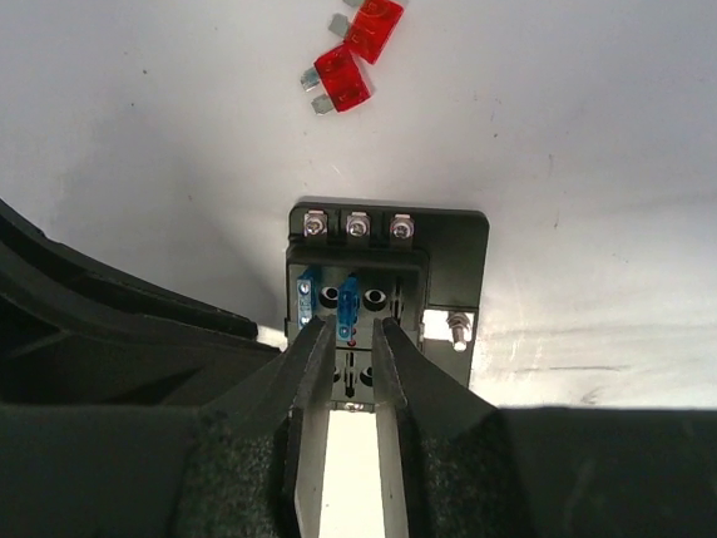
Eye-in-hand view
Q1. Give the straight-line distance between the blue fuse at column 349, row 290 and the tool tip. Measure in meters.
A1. 0.018 m, roughly.

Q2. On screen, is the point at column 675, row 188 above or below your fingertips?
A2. The point at column 675, row 188 appears above the fingertips in the image.

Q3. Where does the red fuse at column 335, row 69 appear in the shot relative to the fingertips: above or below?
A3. The red fuse at column 335, row 69 appears above the fingertips in the shot.

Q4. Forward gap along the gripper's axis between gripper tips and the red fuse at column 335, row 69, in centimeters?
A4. Roughly 7.0 cm.

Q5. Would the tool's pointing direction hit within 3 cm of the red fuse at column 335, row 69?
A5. No

